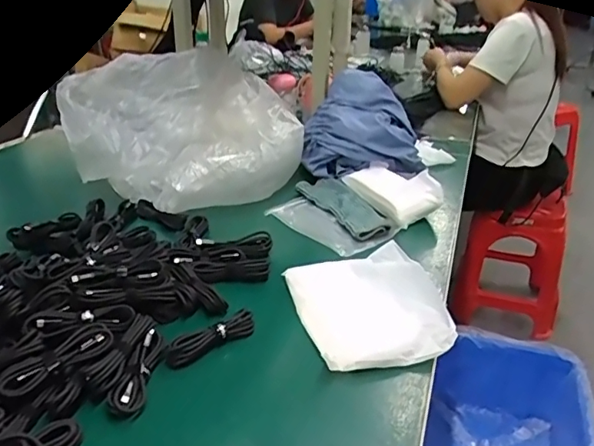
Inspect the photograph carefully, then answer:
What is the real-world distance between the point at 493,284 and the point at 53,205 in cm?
203.3

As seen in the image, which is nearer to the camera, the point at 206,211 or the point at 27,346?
the point at 27,346

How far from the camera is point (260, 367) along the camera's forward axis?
0.569m

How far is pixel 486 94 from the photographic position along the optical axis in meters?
1.389

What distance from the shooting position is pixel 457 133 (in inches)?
56.71

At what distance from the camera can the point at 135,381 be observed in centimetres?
53.4

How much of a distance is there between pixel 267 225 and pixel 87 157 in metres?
0.335

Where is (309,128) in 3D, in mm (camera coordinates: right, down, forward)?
(24, -185, 1022)

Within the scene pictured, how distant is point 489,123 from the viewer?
1458 mm

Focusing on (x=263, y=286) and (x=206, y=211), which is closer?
(x=263, y=286)

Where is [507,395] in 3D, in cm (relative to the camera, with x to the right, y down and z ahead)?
(57.8, 47.4, 142.5)

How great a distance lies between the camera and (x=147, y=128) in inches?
39.14

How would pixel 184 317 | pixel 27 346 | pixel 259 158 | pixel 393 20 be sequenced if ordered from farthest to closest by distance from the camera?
pixel 393 20 → pixel 259 158 → pixel 184 317 → pixel 27 346

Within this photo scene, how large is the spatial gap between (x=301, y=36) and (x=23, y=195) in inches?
57.81

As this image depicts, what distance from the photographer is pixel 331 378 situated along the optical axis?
1.810ft

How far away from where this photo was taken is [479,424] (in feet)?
4.754

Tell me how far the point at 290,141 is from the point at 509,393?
0.986 m

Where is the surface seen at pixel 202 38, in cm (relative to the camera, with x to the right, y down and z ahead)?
(-23.0, -44.9, 126.1)

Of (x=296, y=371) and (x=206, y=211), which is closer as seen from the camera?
(x=296, y=371)

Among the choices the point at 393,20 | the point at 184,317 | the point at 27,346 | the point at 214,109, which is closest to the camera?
the point at 27,346

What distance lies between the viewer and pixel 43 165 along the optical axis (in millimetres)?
2376

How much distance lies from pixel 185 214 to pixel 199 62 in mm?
350

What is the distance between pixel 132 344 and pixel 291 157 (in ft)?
1.666
